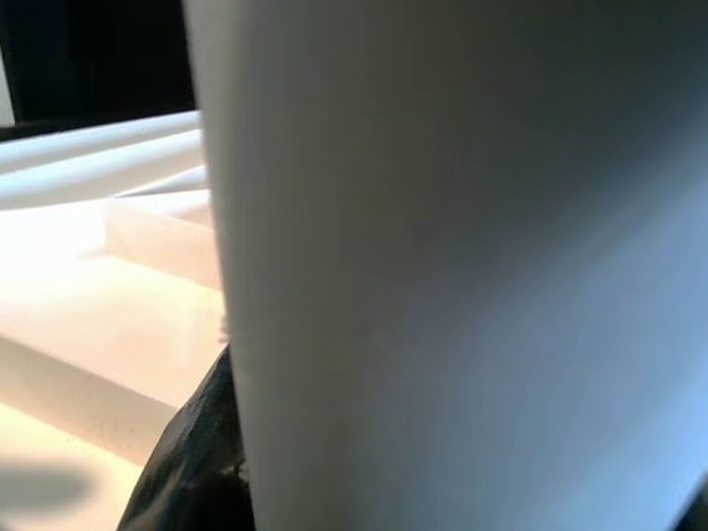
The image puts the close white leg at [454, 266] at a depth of 5 cm.
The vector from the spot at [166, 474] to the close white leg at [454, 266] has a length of 4 cm.
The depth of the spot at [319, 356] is 6 cm.
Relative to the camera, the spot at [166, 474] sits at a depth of 6 cm.
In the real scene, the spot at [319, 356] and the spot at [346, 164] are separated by 2 cm, point to point.
